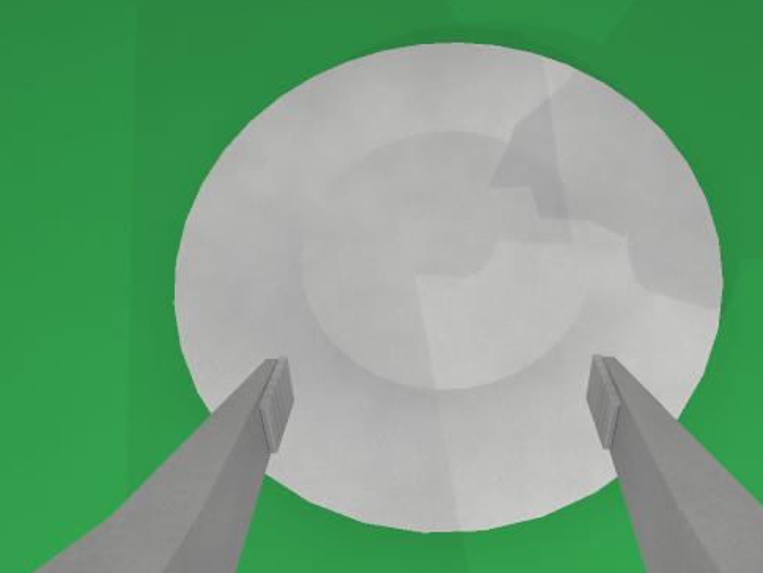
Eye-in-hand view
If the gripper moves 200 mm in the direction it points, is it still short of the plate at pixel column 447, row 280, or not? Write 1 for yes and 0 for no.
0
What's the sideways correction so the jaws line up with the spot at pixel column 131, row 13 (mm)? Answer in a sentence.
The lateral offset of the spot at pixel column 131, row 13 from the gripper fingertips is 158 mm left.
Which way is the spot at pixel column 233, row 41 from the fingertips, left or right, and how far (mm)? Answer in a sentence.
I need to move sideways to line up with the spot at pixel column 233, row 41, and the move is 101 mm left.
